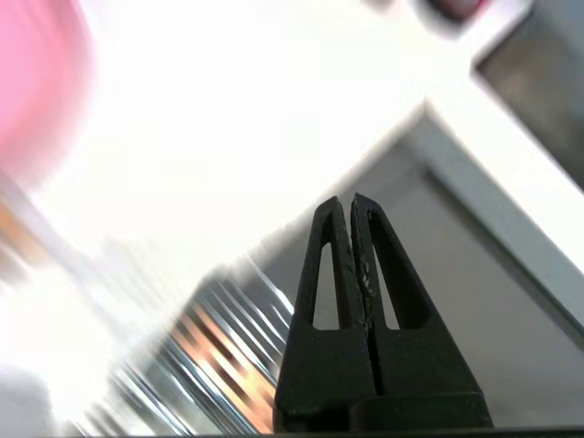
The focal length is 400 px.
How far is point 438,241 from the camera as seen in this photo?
42.9 cm

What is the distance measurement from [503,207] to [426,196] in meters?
0.081

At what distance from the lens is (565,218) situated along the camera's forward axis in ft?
1.158

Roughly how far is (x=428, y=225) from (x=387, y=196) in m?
0.054

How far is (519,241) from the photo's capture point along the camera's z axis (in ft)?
1.156

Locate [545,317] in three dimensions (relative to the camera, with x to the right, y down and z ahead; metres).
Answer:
(0.270, 0.105, 0.401)

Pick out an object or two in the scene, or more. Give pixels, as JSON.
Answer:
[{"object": "plate", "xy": [4, 78]}]

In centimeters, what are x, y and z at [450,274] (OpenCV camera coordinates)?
(18.3, 6.5, 44.6)

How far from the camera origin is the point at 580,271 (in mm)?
333

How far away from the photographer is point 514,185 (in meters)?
0.340

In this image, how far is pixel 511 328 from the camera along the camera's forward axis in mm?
437

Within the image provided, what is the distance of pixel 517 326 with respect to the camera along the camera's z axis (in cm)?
42.9

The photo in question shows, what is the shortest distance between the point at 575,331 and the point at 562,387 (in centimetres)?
9.9

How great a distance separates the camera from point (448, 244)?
424 mm
